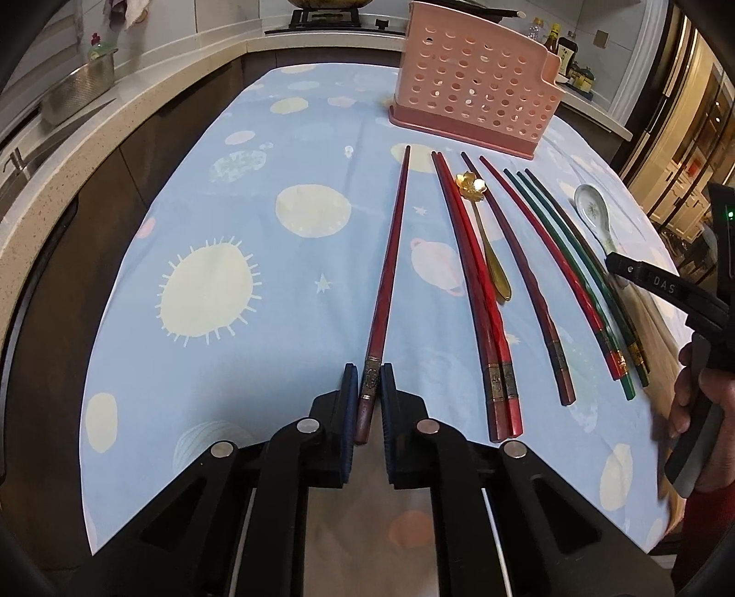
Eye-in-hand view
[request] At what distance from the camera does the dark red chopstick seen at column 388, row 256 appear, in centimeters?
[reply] 16.4
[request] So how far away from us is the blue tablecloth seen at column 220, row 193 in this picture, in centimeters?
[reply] 18.0
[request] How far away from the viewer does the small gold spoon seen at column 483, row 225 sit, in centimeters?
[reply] 19.1
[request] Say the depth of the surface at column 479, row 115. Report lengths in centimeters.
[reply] 23.9
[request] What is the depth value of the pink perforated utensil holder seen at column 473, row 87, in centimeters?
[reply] 21.1
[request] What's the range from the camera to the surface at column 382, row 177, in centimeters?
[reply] 20.4
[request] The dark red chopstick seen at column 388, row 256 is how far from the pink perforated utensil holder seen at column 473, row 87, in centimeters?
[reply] 21.4
